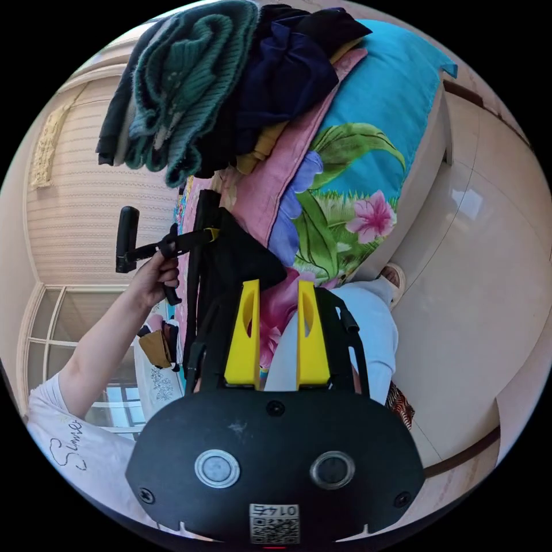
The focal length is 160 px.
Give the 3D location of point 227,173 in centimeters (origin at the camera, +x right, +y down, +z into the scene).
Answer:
(-11.3, -24.0, 30.2)

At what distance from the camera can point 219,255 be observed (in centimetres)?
28.6

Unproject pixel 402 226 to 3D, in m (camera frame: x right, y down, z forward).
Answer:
(0.394, -0.177, 0.403)

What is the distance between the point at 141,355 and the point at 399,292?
2.21 metres

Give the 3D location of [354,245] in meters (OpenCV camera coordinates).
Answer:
(0.104, -0.051, 0.203)

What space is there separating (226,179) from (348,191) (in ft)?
0.93

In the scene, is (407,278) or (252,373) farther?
(407,278)

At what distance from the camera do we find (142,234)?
1.61 metres

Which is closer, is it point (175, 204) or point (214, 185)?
point (214, 185)

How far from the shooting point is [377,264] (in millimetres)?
481

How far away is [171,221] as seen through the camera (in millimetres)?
1741

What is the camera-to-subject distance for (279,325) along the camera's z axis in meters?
0.27

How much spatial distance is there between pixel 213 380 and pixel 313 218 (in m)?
0.18

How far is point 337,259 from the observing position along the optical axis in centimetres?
21.3

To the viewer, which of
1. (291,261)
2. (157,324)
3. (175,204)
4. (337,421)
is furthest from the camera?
(175,204)

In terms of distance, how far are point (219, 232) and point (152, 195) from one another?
1.98 meters

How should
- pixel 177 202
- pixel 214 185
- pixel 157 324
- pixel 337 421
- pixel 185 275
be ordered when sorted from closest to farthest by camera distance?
pixel 337 421 < pixel 214 185 < pixel 185 275 < pixel 157 324 < pixel 177 202

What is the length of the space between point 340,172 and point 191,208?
2.214 ft

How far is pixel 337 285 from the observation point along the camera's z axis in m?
0.26

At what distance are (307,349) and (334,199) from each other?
164mm

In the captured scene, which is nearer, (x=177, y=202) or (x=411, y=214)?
(x=411, y=214)

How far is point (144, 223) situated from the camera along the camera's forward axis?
5.073ft

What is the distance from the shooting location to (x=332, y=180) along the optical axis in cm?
15.4
